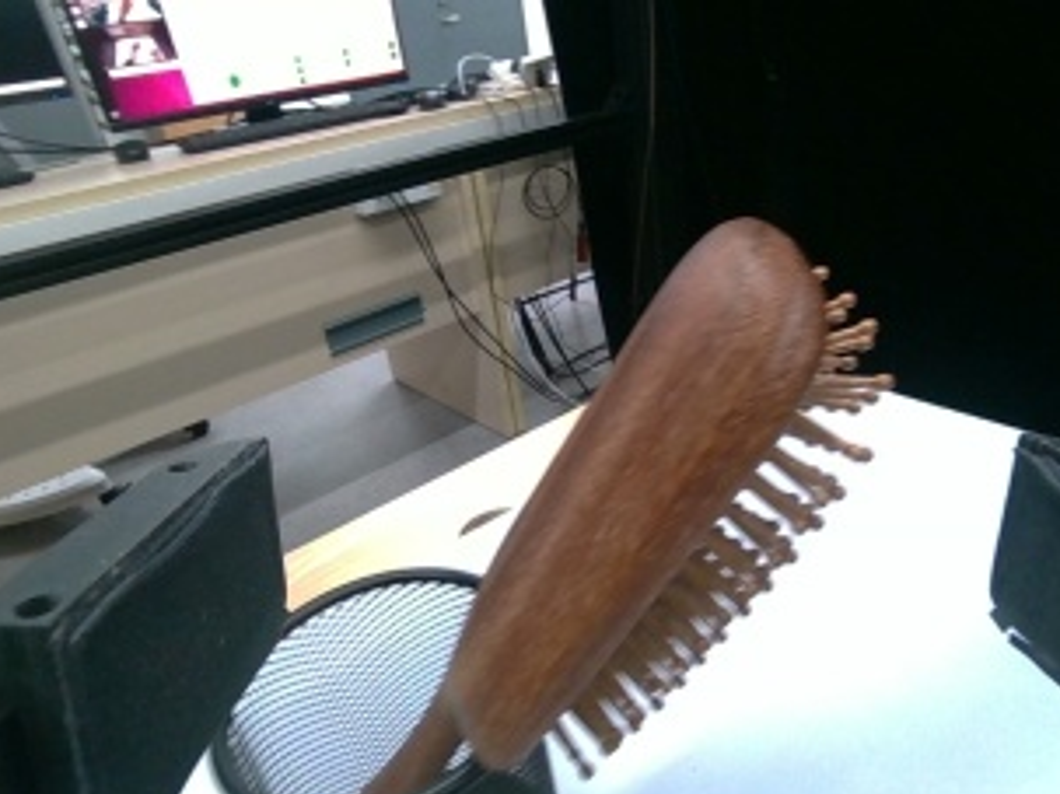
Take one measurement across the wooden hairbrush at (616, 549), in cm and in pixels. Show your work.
Real span ≈ 4.7 cm
Endpoints: (533, 498), (729, 620)
Span in the image = √((729 − 533)² + (620 − 498)²) = 231 px
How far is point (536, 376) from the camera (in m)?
1.761
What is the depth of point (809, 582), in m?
0.356
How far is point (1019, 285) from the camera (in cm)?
112.9
